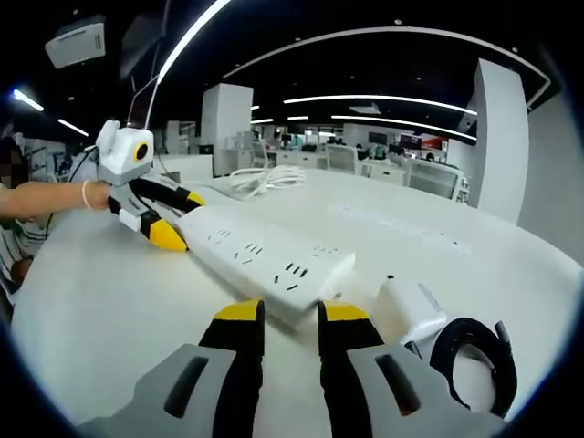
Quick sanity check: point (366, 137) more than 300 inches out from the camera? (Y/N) N.
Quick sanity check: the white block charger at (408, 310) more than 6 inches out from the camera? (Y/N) N.
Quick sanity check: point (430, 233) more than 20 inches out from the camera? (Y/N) N.
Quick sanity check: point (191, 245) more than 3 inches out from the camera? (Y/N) Y.
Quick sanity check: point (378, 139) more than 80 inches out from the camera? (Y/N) Y.
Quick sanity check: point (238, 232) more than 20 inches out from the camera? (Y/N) N.
